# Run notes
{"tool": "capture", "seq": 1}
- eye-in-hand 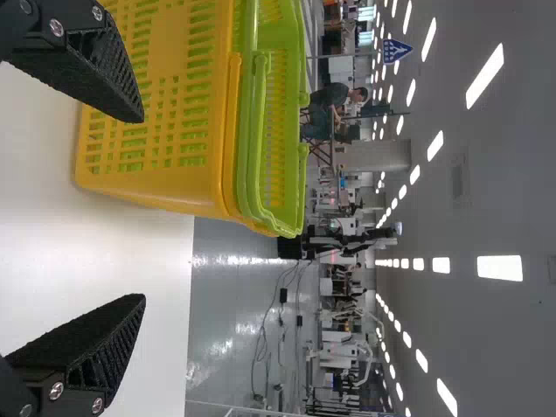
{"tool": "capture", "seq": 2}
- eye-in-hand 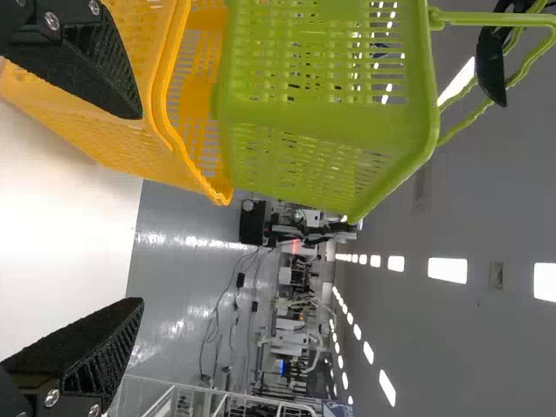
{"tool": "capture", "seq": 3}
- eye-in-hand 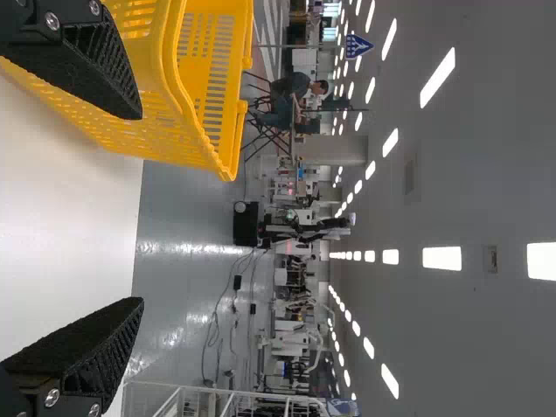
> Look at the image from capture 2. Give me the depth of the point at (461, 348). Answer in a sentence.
The camera is 365 cm from the point at (461, 348).
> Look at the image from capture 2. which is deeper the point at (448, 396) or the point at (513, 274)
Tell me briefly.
The point at (448, 396).
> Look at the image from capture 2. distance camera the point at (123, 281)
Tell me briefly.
Approximately 60 cm.
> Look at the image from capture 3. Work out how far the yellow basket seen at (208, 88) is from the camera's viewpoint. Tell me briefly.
54 cm.
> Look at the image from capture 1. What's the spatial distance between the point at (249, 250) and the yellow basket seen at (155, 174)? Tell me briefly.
Approximately 309 cm.
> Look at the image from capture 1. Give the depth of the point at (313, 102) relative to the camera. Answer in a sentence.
That's 476 cm.
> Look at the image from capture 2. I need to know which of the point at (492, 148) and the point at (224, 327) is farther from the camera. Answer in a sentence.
The point at (224, 327) is further.
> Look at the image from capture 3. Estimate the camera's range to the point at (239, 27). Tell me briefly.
Approximately 56 cm.
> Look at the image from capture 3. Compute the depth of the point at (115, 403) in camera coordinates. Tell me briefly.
Approximately 56 cm.
